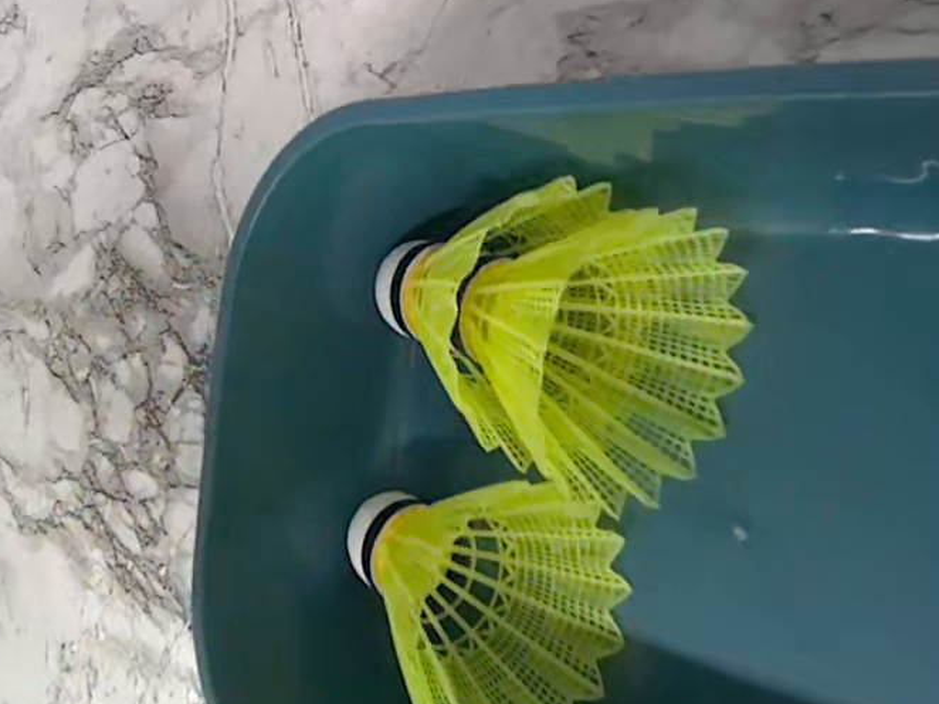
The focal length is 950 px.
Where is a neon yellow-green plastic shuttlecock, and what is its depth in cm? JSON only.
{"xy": [604, 322], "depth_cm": 22.3}
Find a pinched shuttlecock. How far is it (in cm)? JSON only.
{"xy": [491, 571], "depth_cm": 25.6}
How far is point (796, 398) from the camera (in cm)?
21.7
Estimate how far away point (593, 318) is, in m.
0.223
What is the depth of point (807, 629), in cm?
21.3
